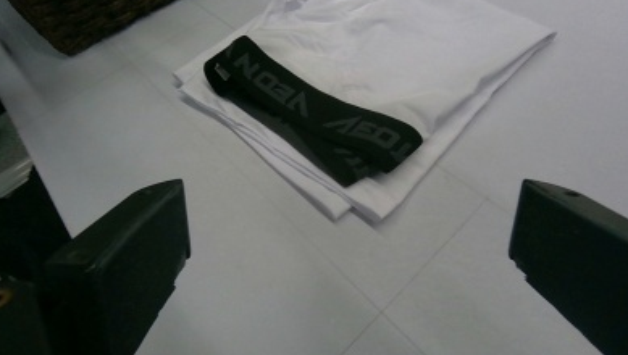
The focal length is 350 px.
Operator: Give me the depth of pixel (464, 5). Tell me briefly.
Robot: Roughly 0.291 m from the viewpoint.
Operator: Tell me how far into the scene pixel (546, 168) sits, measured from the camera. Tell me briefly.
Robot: The camera is 0.211 m from pixel (546, 168).
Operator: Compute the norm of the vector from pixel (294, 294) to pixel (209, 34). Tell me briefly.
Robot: I get 0.256 m.
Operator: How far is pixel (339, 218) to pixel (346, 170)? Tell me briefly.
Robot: Close to 0.029 m.
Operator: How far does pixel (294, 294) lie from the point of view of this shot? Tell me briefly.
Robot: It's about 0.191 m away.
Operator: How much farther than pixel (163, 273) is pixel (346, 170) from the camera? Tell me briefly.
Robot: Just about 0.131 m.
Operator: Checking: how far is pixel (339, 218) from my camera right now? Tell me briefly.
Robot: Somewhere near 0.212 m.
